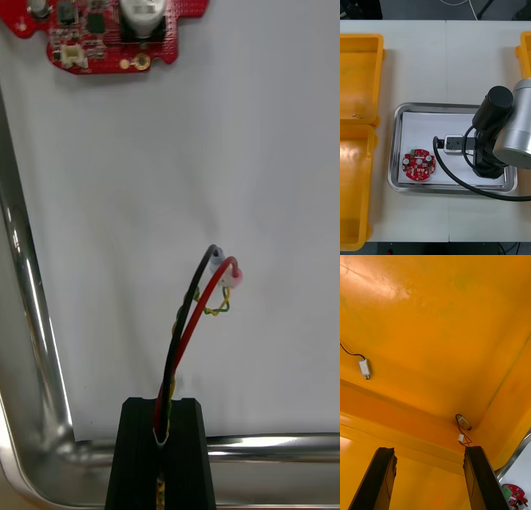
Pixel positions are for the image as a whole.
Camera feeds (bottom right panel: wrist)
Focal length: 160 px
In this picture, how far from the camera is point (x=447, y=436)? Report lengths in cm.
21.4 cm

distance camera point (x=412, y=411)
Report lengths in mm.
235 mm

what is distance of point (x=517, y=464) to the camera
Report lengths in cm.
28.3 cm

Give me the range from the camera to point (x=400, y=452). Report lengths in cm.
18.2 cm

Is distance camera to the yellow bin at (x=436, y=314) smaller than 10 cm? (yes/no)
No

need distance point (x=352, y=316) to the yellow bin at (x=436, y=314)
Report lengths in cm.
10.7 cm

